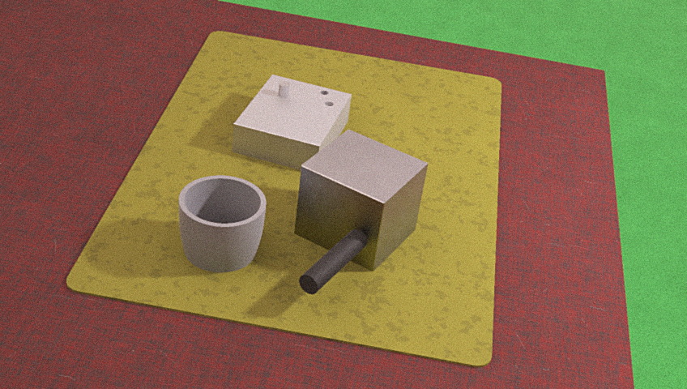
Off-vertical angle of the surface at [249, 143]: 0°
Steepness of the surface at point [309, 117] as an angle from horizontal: 0°
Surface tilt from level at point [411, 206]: 90°
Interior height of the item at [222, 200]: 3.7 cm
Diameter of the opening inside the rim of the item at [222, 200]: 5.1 cm
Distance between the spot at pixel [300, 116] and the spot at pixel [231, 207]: 12.9 cm
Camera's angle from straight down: 55°
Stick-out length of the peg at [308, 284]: 6.3 cm
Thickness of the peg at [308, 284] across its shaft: 1.5 cm
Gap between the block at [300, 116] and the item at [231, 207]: 9.0 cm
